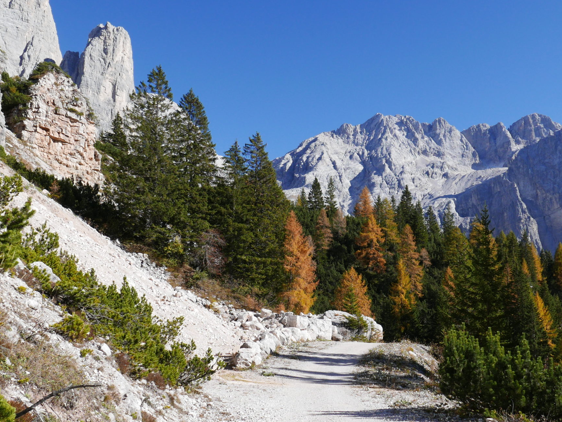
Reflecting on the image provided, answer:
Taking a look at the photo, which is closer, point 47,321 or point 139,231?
point 47,321

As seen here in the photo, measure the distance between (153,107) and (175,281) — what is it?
13.7 meters

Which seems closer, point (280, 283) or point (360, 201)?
point (280, 283)

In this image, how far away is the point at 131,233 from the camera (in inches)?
1064

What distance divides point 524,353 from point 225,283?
70.1 ft

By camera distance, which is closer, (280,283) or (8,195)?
(8,195)

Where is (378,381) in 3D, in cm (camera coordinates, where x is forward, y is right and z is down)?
(1383, 361, 627)

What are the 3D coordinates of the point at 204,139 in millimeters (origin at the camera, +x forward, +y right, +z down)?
(33445, -6168, -5834)

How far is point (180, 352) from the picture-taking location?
33.6ft

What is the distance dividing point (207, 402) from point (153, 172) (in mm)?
20476

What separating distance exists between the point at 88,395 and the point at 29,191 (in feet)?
49.2

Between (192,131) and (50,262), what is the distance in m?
24.9

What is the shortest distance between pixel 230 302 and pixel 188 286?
267 centimetres

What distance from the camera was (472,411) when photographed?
28.1 ft

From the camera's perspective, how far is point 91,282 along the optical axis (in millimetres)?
9567

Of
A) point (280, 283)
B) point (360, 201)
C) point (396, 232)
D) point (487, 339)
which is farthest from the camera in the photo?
point (360, 201)

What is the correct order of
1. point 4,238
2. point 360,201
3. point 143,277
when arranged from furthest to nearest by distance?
point 360,201 → point 143,277 → point 4,238

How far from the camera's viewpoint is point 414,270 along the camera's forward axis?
4746 centimetres

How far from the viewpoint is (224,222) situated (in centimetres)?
3117

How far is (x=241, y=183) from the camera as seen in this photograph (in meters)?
32.9

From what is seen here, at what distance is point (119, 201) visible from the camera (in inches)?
1055

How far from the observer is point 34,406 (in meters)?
4.04

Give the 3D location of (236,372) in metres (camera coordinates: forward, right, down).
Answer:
(14.70, -1.59, 6.01)
